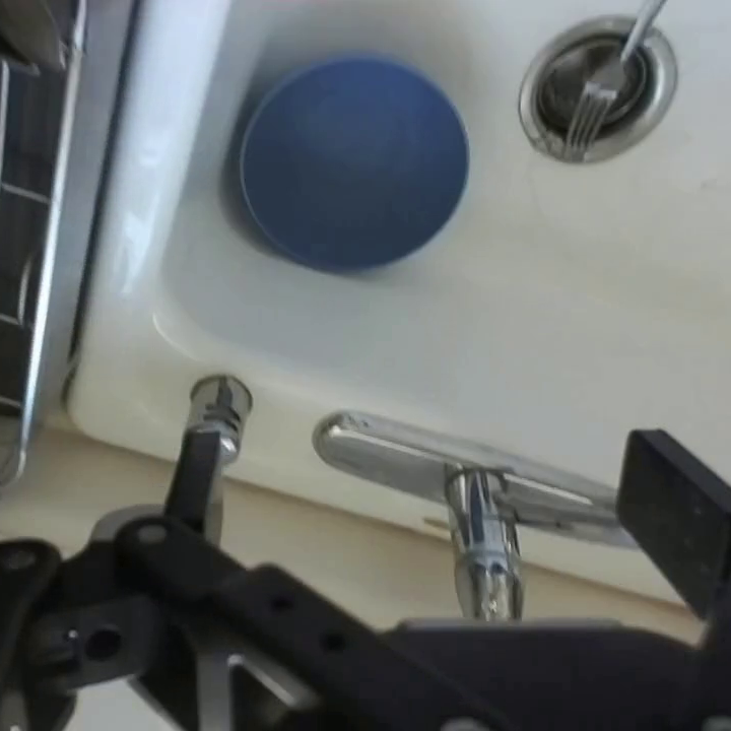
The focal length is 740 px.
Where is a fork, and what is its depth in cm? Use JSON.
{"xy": [605, 82], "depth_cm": 57.0}
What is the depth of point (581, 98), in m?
0.58
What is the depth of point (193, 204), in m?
0.53
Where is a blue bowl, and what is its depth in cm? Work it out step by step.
Pixel: (352, 140)
Opposite edges: (243, 191), (465, 135)
Size in pixels = sqrt((465 - 243)^2 + (191 - 135)^2) = 229 px
Actual size: about 16.7 cm
Depth = focal length * actual size / size in pixels = 740 * 16.7 / 229 = 54.0 cm
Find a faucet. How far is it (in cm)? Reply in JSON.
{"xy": [502, 490], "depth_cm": 53.6}
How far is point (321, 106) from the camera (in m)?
0.53
